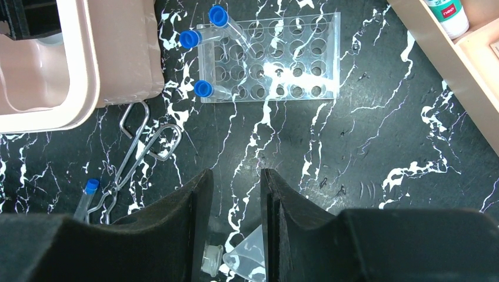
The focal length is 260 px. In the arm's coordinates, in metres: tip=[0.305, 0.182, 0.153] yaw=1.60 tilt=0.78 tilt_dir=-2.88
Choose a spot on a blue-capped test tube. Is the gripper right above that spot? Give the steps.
Blue-capped test tube: pixel (196, 37)
Spot straight below the gripper: (267, 143)
Gap right in the image ≈ -0.044 m
Gap up in the image ≈ 0.092 m
Image right, in the arm's axes = (cos(yaw), sin(yaw)) = (cos(1.60), sin(1.60)) = (-0.029, 1.000)
Image up, in the arm's axes = (-sin(yaw), cos(yaw)) = (-1.000, -0.029)
Move = gap right × image right + gap up × image up = -0.044 × (-0.029, 1.000) + 0.092 × (-1.000, -0.029) = (-0.091, -0.047) m
Target = tip + move = (0.305, 0.182) + (-0.091, -0.047) = (0.214, 0.135) m
Length of the move = √((-0.091)² + (-0.047)²) = 0.102 m
Lined up (within 0.02 m)? 0.102 ≥ 0.02, so no
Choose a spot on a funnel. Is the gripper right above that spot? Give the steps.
Funnel: pixel (245, 259)
Spot straight below the gripper: (267, 143)
Gap right in the image ≈ -0.027 m
Gap up in the image ≈ -0.145 m
Image right, in the arm's axes = (cos(yaw), sin(yaw)) = (cos(1.60), sin(1.60)) = (-0.029, 1.000)
Image up, in the arm's axes = (-sin(yaw), cos(yaw)) = (-1.000, -0.029)
Move = gap right × image right + gap up × image up = -0.027 × (-0.029, 1.000) + (-0.145) × (-1.000, -0.029) = (0.146, -0.023) m
Target = tip + move = (0.305, 0.182) + (0.146, -0.023) = (0.451, 0.159) m
Length of the move = √(0.146² + (-0.023)²) = 0.148 m
Lined up (within 0.02 m)? 0.148 ≥ 0.02, so no
